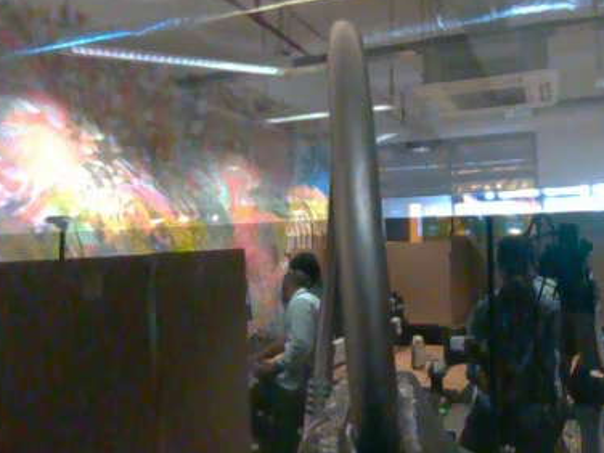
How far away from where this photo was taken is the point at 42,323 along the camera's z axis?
115.2 centimetres

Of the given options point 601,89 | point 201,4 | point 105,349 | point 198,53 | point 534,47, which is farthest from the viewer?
point 105,349

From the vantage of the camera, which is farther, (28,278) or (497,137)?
(28,278)

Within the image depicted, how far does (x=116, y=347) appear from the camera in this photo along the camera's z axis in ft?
4.00

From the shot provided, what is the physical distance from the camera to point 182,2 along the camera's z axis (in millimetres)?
1041

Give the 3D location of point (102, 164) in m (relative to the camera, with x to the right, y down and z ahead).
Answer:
(-0.490, -0.157, 1.385)

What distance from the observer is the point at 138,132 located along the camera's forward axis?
1.33 metres

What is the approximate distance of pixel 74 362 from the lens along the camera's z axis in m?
1.17

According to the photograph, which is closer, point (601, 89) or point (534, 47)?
point (601, 89)

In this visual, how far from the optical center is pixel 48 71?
1390mm

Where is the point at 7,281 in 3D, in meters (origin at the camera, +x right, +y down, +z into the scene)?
(-0.572, 0.107, 1.130)

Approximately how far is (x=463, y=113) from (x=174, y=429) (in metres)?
0.94

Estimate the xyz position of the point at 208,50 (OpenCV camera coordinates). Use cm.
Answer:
(-18.9, -36.5, 110.4)

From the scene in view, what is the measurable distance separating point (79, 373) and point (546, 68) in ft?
3.53

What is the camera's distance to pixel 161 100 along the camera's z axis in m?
1.30

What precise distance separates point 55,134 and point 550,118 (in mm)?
1209

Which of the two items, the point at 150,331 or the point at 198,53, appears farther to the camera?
the point at 150,331

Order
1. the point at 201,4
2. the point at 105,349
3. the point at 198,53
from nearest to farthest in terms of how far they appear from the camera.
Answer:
the point at 201,4
the point at 198,53
the point at 105,349

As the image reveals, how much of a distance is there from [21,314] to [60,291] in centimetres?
8.0

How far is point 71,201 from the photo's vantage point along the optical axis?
4.697 feet

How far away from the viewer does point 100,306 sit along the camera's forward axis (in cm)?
122.2

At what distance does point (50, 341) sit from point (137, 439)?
0.896 feet

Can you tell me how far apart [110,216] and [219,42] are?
1.815 feet
